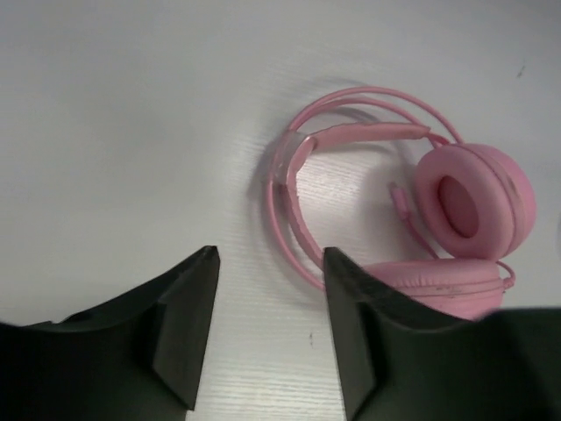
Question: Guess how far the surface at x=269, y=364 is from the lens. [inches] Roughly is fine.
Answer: The camera sees the surface at x=269, y=364 at a depth of 11 in.

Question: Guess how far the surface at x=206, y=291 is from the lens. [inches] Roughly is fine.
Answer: The camera sees the surface at x=206, y=291 at a depth of 5 in.

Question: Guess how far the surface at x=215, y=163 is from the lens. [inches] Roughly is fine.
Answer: The camera sees the surface at x=215, y=163 at a depth of 11 in.

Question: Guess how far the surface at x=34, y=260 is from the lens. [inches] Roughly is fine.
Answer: The camera sees the surface at x=34, y=260 at a depth of 10 in.

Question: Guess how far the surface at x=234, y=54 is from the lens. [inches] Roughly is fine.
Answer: The camera sees the surface at x=234, y=54 at a depth of 12 in.

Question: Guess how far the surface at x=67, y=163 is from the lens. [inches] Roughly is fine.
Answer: The camera sees the surface at x=67, y=163 at a depth of 10 in.

